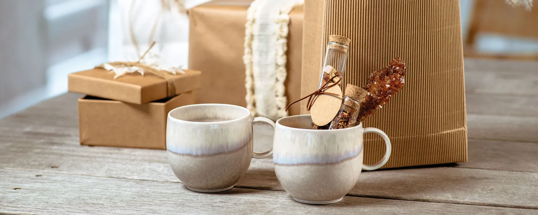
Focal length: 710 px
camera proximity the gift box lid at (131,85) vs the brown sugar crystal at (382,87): The brown sugar crystal.
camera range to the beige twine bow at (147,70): 924 millimetres.
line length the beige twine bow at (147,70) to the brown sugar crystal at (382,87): 340 millimetres.
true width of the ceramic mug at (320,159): 109 millimetres.
